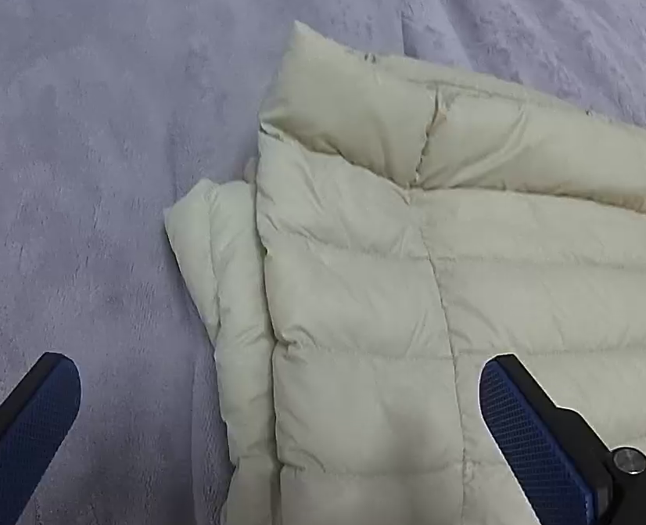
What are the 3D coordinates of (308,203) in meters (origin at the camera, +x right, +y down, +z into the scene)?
(-0.006, -0.024, 0.199)

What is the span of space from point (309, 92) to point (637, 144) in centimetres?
22.7

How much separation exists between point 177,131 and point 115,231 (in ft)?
0.203

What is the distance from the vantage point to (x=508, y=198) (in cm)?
23.6

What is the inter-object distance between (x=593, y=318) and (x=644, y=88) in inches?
11.27

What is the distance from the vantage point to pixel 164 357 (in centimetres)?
20.0

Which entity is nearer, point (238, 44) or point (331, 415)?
point (331, 415)

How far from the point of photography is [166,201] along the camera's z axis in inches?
8.66

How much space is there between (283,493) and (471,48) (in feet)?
0.993

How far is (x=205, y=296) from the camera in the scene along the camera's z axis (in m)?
0.185

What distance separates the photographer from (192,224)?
0.189m

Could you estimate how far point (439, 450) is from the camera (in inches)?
6.93

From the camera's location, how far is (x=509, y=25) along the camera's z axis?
1.070ft

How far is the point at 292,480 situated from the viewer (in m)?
0.160

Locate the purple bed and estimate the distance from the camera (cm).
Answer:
(41, 76), 21.7 cm

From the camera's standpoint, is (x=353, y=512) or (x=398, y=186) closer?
(x=353, y=512)

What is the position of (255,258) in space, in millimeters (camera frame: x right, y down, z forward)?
(-26, -1, 187)

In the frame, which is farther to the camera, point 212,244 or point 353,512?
point 212,244
